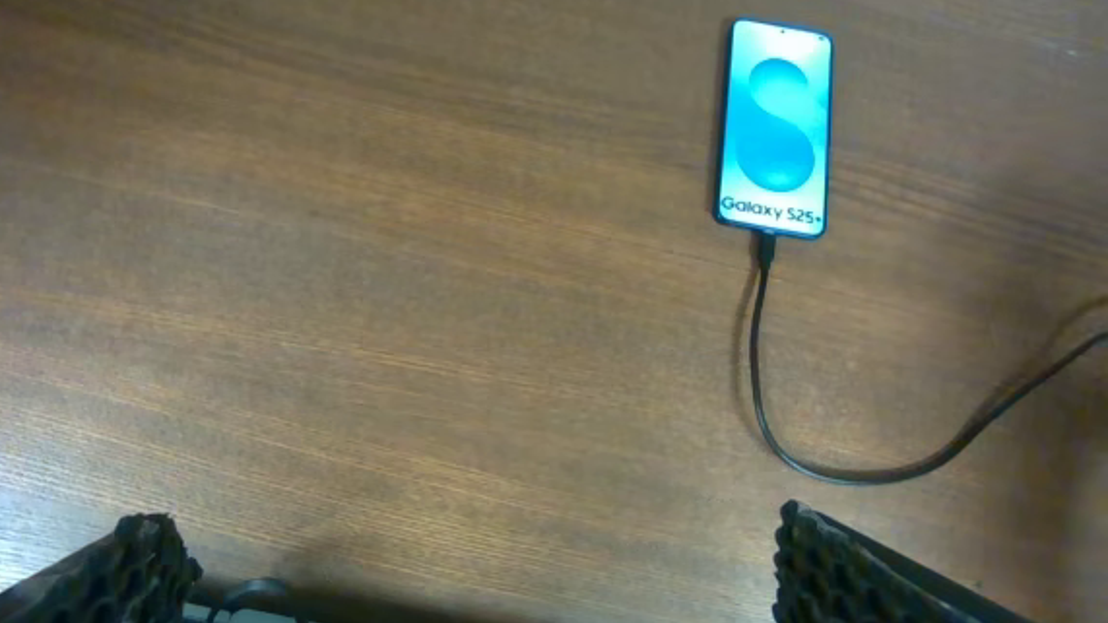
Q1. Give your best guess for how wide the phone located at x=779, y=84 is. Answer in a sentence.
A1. To fit around the phone located at x=779, y=84, the fingers should spread 76 mm.

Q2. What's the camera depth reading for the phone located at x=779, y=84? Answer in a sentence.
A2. Relative to the camera, the phone located at x=779, y=84 sits at a depth of 435 mm.

